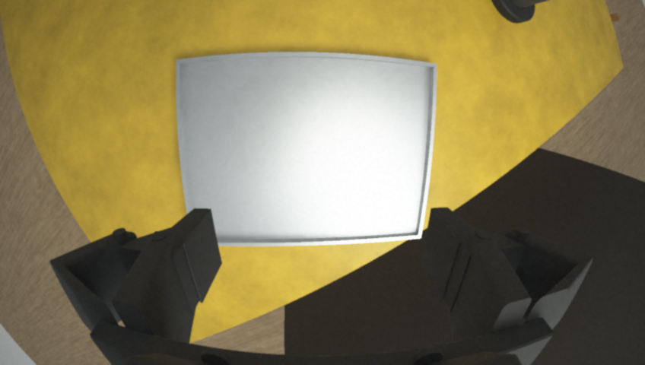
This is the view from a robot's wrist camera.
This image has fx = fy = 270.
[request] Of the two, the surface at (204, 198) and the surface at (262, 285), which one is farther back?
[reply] surface at (262, 285)
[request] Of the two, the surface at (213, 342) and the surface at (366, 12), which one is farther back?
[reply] surface at (213, 342)
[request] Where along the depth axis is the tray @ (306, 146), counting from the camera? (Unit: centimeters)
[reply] 30.2
